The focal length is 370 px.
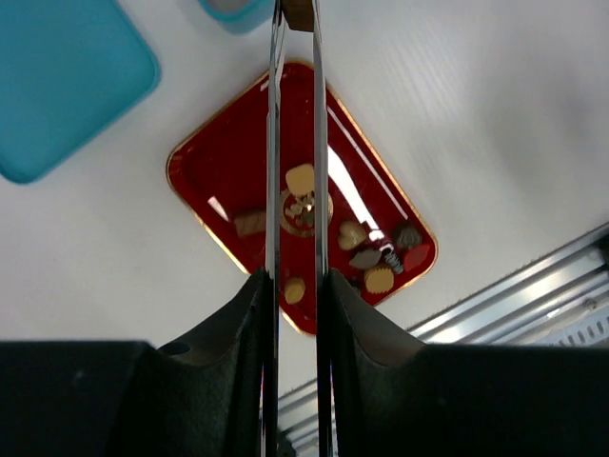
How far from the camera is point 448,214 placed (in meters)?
0.37

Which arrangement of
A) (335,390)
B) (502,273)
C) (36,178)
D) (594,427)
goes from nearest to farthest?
(594,427), (335,390), (36,178), (502,273)

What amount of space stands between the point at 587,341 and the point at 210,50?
49.9 cm

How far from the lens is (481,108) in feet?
1.11

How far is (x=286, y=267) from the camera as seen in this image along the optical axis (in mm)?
386

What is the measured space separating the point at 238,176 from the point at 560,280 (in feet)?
1.16

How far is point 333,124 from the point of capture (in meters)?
0.34

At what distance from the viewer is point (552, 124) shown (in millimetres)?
342

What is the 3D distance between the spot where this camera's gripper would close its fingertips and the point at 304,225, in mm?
223

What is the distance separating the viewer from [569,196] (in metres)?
0.36

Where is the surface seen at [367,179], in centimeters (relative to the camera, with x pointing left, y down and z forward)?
(-5.9, -4.9, 35.6)

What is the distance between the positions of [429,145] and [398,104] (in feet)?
0.16

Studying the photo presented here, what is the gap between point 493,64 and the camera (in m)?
0.33

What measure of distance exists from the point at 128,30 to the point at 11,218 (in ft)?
0.72

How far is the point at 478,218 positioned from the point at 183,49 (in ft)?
1.04

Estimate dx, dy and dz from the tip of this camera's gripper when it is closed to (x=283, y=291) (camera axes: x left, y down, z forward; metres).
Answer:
(0.020, 0.045, 0.237)

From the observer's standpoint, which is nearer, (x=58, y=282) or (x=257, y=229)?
(x=257, y=229)

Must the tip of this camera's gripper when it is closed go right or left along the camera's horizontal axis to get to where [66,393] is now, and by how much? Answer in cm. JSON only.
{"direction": "left", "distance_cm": 1.7}

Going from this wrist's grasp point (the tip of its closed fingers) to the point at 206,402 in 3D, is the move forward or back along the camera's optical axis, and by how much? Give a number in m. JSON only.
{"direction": "back", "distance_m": 0.096}

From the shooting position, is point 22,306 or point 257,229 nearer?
point 257,229

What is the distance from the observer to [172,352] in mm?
67

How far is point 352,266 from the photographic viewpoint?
383 millimetres

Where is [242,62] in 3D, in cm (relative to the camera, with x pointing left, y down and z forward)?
(5.5, -14.7, 32.5)

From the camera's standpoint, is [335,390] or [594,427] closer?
[594,427]

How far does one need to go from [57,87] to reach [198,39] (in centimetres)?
13.5

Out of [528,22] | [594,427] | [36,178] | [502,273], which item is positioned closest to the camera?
[594,427]

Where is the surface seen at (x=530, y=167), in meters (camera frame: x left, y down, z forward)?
(-0.216, -0.061, 0.355)
